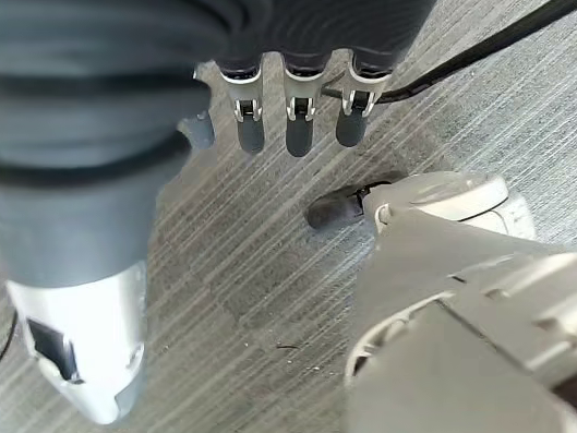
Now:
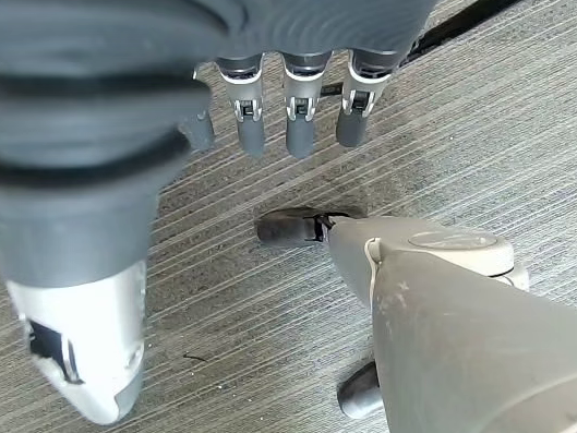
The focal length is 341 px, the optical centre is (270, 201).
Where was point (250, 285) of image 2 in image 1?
[316, 271]
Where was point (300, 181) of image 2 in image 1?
[334, 164]
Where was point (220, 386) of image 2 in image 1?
[317, 367]
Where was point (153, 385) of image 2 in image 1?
[259, 378]
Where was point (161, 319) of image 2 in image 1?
[249, 319]
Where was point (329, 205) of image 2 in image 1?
[368, 177]
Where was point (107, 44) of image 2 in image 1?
on the gripper
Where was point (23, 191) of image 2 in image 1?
on the gripper
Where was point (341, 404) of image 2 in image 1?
hidden
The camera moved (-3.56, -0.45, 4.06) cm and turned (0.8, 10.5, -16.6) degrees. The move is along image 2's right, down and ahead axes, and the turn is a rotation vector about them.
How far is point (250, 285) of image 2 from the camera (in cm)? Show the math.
Same point in image 1: (316, 271)
Lens distortion: small
Corrected for the turn = (316, 271) rotated by (-0.8, -10.5, 16.6) degrees = (232, 277)
Shift in x = 232 − 250 = -18 px
Pixels from centre = 232 − 270 = -38 px
Depth = (focal length × move right − pixels from centre × move ahead) / shift = (341 × (-3.56) − (-38) × 4.06) / (-18) = (-1213.96 − (-154.28)) / (-18) = -1059.68 / (-18) = 58.9 cm
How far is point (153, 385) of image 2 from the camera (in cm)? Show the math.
Same point in image 1: (259, 378)
Lens distortion: small
Corrected for the turn = (259, 378) rotated by (-0.8, -10.5, 16.6) degrees = (142, 371)
Shift in y = 371 − 385 = -14 px
Pixels from centre = 371 − 201 = 170 px
Depth = (focal length × move down − pixels from centre × move ahead) / shift = (341 × (-0.45) − 170 × 4.06) / (-14) = (-153.45 − 690.2) / (-14) = -843.65 / (-14) = 60.3 cm
